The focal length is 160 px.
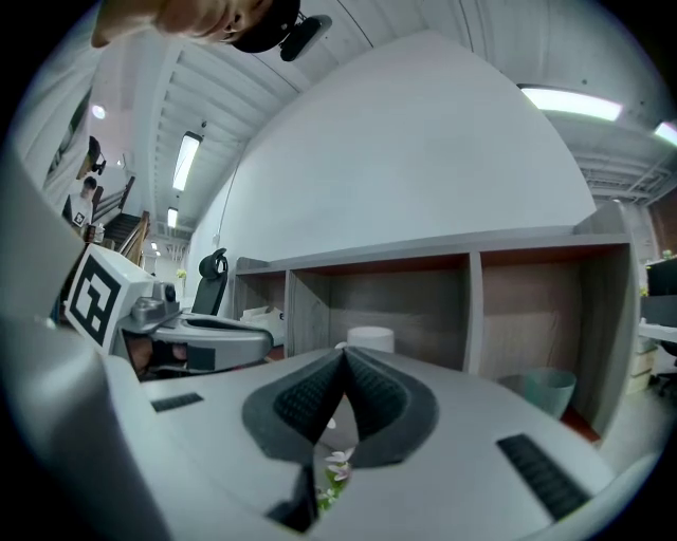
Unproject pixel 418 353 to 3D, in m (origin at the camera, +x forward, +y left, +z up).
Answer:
(0.272, -0.150, -0.165)

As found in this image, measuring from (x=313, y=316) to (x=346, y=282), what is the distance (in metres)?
0.112

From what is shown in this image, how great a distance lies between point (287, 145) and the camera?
73.7cm

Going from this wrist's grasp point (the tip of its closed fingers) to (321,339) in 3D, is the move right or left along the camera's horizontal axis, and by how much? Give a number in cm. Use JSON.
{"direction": "left", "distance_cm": 4.2}

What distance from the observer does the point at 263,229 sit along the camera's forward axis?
687mm

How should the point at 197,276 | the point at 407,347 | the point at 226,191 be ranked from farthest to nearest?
1. the point at 197,276
2. the point at 226,191
3. the point at 407,347

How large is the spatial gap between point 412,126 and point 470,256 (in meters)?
0.435

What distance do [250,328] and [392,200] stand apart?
0.370m

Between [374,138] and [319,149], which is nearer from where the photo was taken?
[374,138]

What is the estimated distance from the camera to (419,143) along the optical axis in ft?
1.057

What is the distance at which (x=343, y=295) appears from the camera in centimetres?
38.9

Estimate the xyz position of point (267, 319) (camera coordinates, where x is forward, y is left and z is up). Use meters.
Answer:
(0.408, 0.205, -0.141)

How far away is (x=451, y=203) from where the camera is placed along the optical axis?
27.3cm

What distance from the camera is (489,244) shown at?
0.136 m

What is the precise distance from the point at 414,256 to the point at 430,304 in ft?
0.486

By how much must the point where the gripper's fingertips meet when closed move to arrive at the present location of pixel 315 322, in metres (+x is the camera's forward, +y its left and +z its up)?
(0.254, 0.052, -0.073)

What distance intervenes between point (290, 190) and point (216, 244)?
1.087 m

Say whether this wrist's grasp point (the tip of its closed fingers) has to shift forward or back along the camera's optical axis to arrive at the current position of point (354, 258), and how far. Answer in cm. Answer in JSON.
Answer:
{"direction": "forward", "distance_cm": 12.4}

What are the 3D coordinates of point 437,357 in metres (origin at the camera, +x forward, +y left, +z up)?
(0.251, -0.180, -0.167)

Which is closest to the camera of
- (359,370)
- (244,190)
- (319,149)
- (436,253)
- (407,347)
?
(359,370)

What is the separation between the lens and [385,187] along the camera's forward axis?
0.364m

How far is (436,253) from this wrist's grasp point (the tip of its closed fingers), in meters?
0.150

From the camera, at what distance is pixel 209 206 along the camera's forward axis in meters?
2.009

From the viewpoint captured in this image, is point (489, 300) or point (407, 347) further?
point (407, 347)

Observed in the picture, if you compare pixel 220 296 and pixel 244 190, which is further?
pixel 244 190

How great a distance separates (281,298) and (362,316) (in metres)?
0.291

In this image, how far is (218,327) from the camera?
150mm
